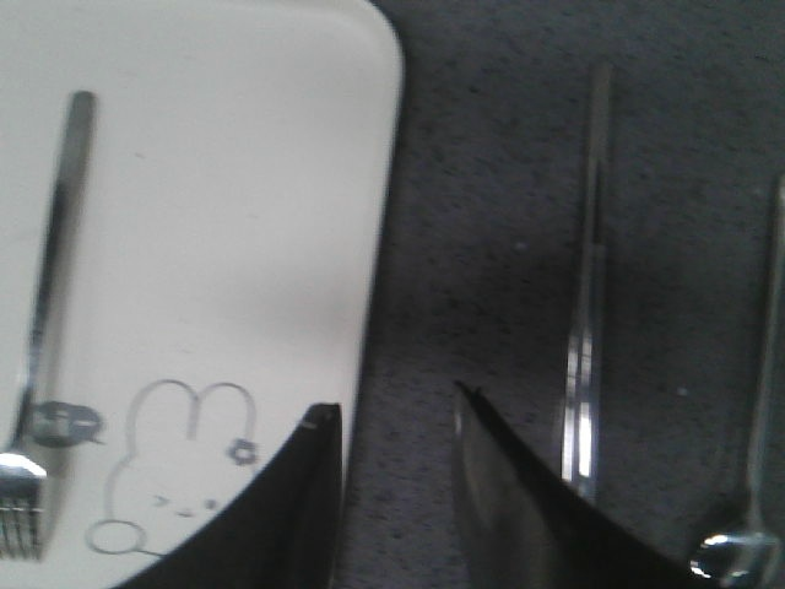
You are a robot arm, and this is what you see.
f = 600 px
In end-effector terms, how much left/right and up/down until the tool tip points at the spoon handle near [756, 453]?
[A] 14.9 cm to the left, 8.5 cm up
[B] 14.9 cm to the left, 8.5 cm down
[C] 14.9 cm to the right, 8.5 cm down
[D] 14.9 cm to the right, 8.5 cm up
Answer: C
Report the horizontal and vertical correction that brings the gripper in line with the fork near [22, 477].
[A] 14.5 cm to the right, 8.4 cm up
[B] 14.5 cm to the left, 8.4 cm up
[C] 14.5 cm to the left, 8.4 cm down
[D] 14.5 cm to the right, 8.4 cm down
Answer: C
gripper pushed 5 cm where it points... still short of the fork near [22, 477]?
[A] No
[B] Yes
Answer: B
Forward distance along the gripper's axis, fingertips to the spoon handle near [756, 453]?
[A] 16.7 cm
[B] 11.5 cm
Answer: B
